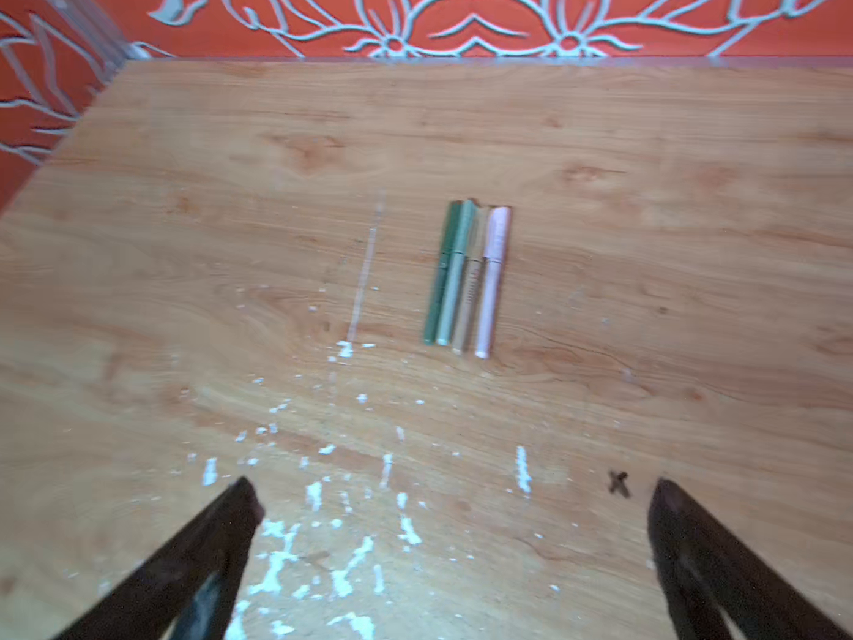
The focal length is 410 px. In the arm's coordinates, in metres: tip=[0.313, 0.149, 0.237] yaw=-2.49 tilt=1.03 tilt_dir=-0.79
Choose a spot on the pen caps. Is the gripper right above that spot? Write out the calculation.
Pen caps: at (497, 234)
Spot straight below the gripper: (512, 523)
Gap right in the image ≈ 0.005 m (as if seen from straight overhead; perspective puts the point's pixel left of the landing spot)
Gap up in the image ≈ 0.215 m
Image right, in the arm's axes = (cos(yaw), sin(yaw)) = (cos(-2.49), sin(-2.49)) = (-0.795, -0.606)
Image up, in the arm's axes = (-sin(yaw), cos(yaw)) = (0.606, -0.795)
Move = gap right * image right + gap up * image up = 0.005 * (-0.795, -0.606) + 0.215 * (0.606, -0.795) = (0.126, -0.174) m
Target = tip + move = (0.313, 0.149) + (0.126, -0.174) = (0.439, -0.025) m
Distance to move = sqrt(0.126^2 + (-0.174)^2) = 0.215 m
Lined up (within 0.02 m)? 0.215 >= 0.02, so no
